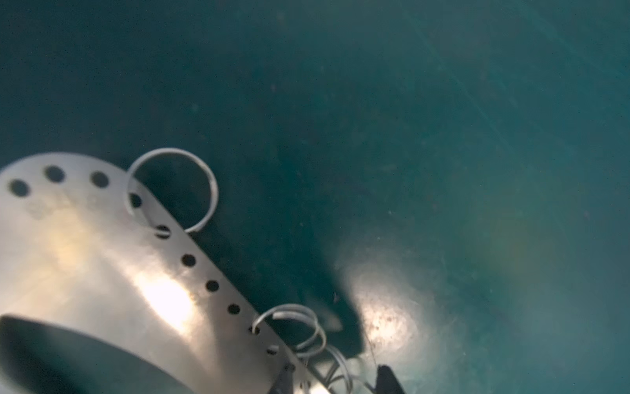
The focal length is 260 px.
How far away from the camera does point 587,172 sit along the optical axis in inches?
3.97

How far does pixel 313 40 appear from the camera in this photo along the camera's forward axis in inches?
3.32

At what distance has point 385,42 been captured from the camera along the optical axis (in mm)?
87

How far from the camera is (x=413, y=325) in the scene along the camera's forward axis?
0.329ft

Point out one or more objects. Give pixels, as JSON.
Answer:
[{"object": "keyring", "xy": [215, 191]}]

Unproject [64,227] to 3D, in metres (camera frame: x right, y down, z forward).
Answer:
(-0.067, 0.008, 0.076)

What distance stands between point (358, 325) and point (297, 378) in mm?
29

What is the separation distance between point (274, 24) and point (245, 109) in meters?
0.024

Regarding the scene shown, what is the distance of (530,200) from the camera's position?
0.100 metres

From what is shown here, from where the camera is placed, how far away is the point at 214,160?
8.5 cm

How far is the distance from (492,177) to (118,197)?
12.3 centimetres

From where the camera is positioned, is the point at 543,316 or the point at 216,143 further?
the point at 543,316

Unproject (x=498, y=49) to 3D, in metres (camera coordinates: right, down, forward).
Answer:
(0.063, -0.046, 0.091)

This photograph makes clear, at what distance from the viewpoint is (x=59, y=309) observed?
77mm

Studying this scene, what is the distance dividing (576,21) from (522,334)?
0.381 feet

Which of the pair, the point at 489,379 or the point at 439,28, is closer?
the point at 439,28

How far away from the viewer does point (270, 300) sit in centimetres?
9.2
